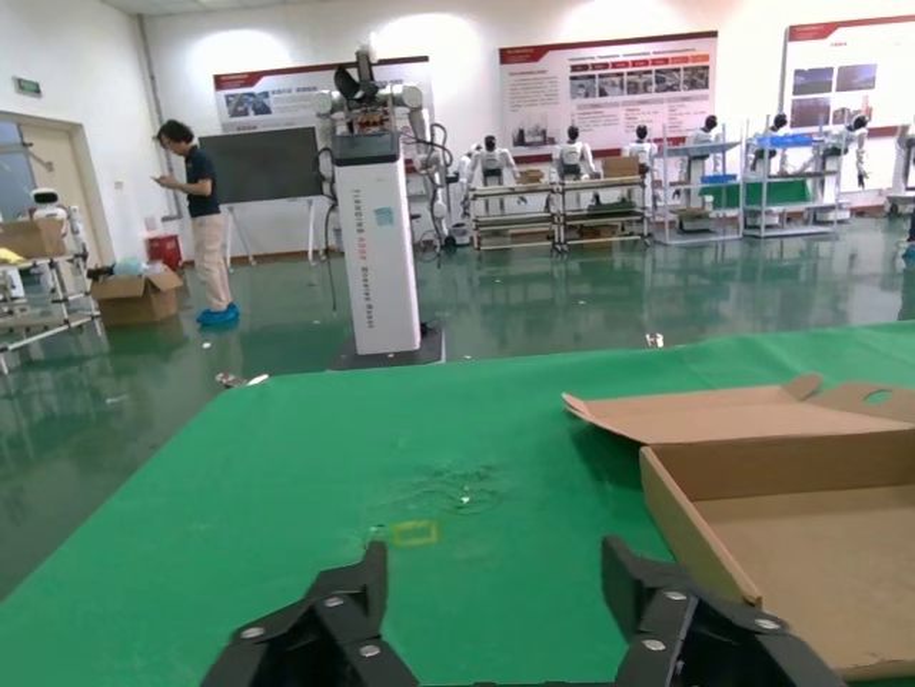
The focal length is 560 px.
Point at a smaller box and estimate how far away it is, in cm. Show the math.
Location: (30, 236)
Edge pixels: (31, 221), (34, 258)
Size in pixels = √((34 − 31)² + (258 − 221)²) = 37 px
Physical size ≈ 29.1 cm
Distance = focal length × physical size / size in pixels = 560 × 29.1 / 37 = 440.4 cm
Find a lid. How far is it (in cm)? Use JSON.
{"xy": [792, 408], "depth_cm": 65.7}
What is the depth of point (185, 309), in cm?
506.0
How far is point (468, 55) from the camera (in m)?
6.398
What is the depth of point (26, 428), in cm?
296.2
